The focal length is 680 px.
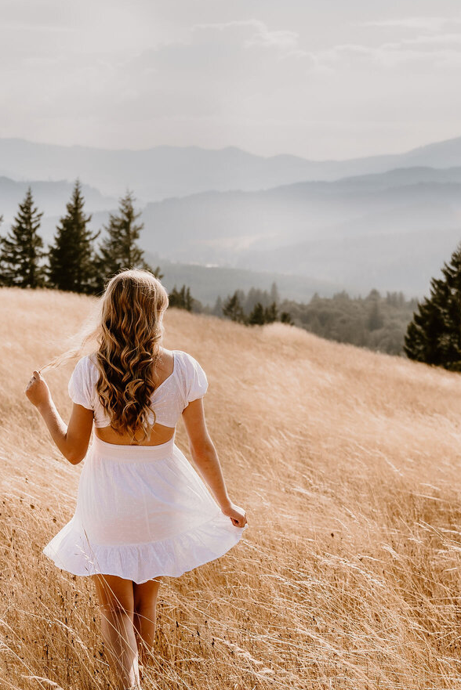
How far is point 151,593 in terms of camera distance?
12.3 feet

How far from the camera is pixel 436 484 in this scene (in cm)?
726

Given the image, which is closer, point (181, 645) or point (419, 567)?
point (181, 645)

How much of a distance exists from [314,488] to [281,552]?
175cm

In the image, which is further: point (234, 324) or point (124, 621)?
point (234, 324)

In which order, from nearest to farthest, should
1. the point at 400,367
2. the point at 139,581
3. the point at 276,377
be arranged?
the point at 139,581, the point at 276,377, the point at 400,367

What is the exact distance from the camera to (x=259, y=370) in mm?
14457

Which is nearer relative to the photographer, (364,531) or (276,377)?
(364,531)

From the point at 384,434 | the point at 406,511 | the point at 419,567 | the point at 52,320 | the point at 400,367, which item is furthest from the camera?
the point at 400,367

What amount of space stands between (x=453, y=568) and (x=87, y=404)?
3.20 meters

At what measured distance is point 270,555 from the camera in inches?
204

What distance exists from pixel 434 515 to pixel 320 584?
2.12 metres

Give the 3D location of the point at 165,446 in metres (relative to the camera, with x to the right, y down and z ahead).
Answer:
(-0.37, 0.57, 3.76)

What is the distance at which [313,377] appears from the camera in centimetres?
1499

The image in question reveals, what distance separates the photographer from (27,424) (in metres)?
8.29

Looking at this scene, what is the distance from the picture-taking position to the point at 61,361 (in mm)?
3662

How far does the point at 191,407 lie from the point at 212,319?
19682 millimetres

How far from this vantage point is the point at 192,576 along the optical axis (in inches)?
191

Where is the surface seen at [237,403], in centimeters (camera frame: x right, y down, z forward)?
(9, 93, 1084)

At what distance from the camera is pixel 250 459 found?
25.7ft

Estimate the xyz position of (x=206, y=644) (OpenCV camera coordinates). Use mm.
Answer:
(-150, 1741, 4004)

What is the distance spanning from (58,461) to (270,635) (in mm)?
3742

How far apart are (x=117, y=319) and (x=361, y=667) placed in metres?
2.26
